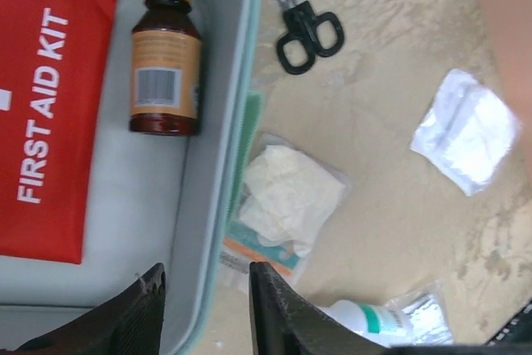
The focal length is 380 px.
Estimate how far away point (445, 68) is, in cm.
35.9
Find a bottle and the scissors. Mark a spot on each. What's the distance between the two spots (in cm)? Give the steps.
Bottle: at (166, 43), depth ~ 22.4 cm
Scissors: at (302, 22), depth ~ 29.9 cm
Difference in the image plane ~ 10.5 cm
Depth difference = 29.9 - 22.4 = 7.5 cm
Distance = sqrt(difference in the image plane**2 + depth difference**2) = sqrt(10.5**2 + 7.5**2) = 12.9 cm
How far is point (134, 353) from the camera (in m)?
0.102
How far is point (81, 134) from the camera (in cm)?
23.8
